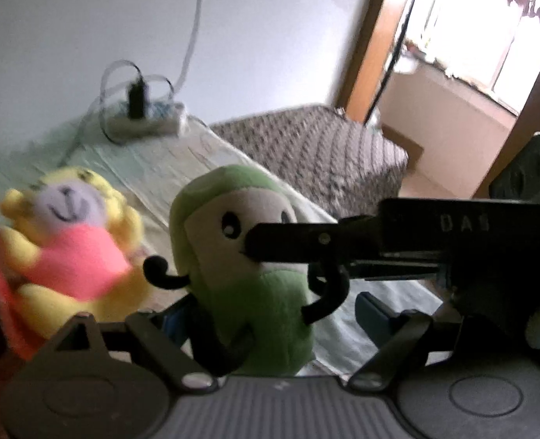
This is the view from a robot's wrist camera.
Q1. How much distance separates the camera from the green plush toy seen at (252, 278)? I need it in cm. Number only.
A1. 14

Q2. Could you estimate how far the spot at (94, 200) is from the camera? I need it in cm. Number only.
A2. 23

Q3. At what distance from the camera does the spot at (122, 170) appear? I need it in cm. Number only.
A3. 44

Q4. What's the extra depth of the patterned mattress seen at (314, 148) beyond the yellow plush bear seen at (68, 251)? I need it in cm. Number only.
A4. 68

Q5. Range to the white power strip seen at (146, 123)? I need it in cm. Number only.
A5. 51

Q6. Please give distance of the green plush toy seen at (252, 278) from the light cloth seen at (181, 160). I need it in cm. Number only.
A6. 40

Q7. In terms of distance from the camera, does the spot at (346, 353) exceed the spot at (100, 7)? Return a boolean.
A7. False

